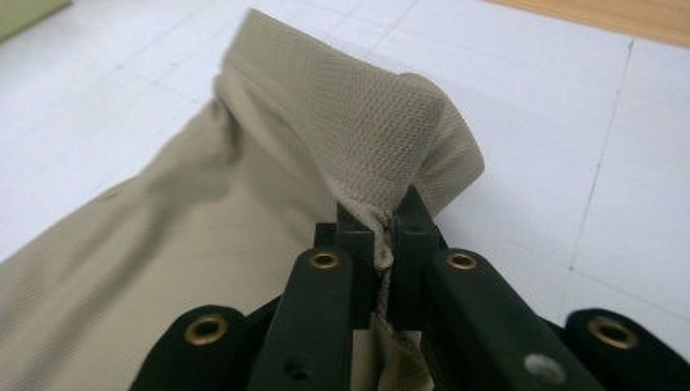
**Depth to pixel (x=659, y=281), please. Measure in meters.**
Roughly 0.121m

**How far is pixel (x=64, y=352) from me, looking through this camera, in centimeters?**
Roughly 11.5cm

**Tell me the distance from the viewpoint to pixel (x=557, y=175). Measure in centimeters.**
Roughly 14.6cm

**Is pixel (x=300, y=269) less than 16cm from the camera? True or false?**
True

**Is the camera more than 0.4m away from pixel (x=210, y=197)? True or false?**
False

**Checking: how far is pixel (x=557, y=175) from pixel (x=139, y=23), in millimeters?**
Roughly 254mm

